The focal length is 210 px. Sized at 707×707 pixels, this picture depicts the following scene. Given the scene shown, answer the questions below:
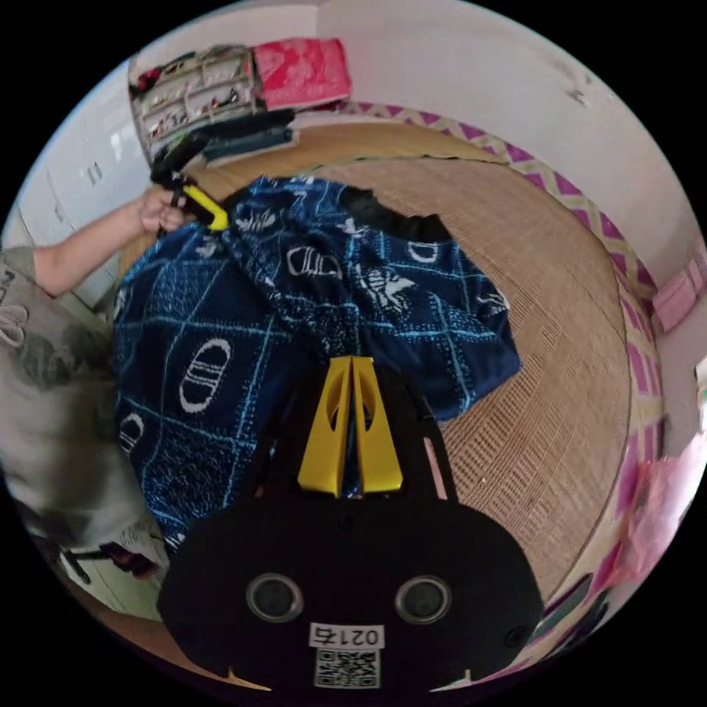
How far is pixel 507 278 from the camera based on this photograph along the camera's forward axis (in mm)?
346

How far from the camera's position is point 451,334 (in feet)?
0.84

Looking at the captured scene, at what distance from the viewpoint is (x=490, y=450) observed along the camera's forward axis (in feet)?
0.72

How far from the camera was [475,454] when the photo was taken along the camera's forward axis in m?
0.22

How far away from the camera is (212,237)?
0.37 meters

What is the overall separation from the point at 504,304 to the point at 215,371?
0.45 m

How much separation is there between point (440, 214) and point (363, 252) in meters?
0.28

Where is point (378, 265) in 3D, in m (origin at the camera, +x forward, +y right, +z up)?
(0.316, 0.037, 0.154)

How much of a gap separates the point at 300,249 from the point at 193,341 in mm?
233

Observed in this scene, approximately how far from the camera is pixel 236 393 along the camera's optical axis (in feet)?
0.76

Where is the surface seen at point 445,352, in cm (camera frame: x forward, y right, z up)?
(24.9, 11.5, 1.0)

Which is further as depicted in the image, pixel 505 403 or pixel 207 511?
pixel 505 403

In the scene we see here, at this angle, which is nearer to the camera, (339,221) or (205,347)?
(205,347)

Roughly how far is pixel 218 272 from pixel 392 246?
329mm

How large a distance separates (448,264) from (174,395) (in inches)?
19.26

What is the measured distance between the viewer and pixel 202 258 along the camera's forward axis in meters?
0.34

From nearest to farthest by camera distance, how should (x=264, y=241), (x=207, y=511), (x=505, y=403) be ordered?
(x=207, y=511)
(x=505, y=403)
(x=264, y=241)

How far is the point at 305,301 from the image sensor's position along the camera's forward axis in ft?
0.92

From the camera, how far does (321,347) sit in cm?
25.3

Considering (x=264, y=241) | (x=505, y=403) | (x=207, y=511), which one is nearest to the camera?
(x=207, y=511)

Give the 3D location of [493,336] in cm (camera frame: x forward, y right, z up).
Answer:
(26.3, 20.2, 3.4)

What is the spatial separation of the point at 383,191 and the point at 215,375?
580mm
